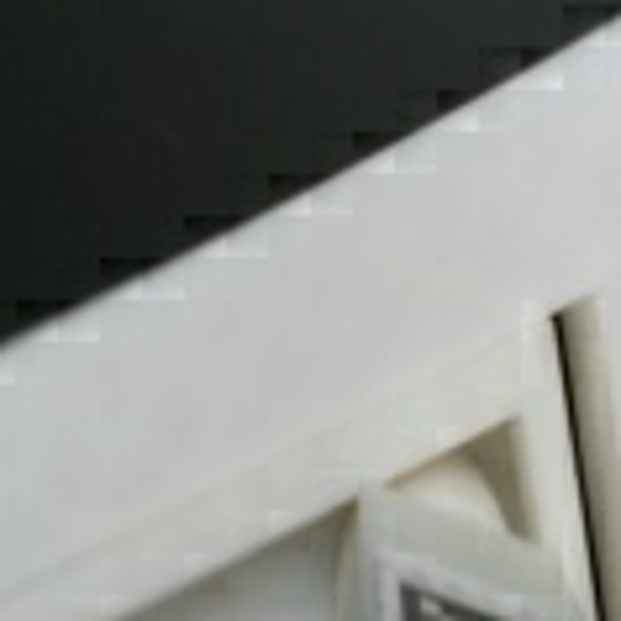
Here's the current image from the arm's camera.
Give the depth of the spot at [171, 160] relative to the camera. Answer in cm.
Roughly 15.1 cm from the viewpoint.
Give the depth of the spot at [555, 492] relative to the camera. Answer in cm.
Roughly 12.0 cm from the viewpoint.
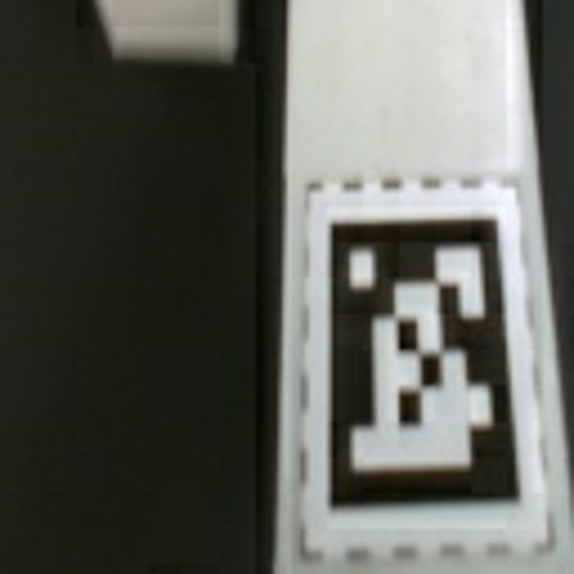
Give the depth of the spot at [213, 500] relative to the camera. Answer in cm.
Roughly 16.6 cm from the viewpoint.
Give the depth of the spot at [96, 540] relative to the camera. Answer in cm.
Roughly 16.5 cm from the viewpoint.
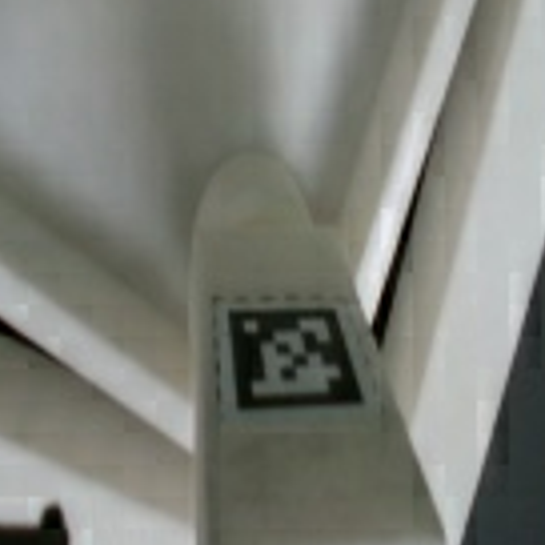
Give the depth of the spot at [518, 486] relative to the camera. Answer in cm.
Roughly 19.3 cm from the viewpoint.
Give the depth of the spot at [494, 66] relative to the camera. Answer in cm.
Roughly 13.9 cm from the viewpoint.
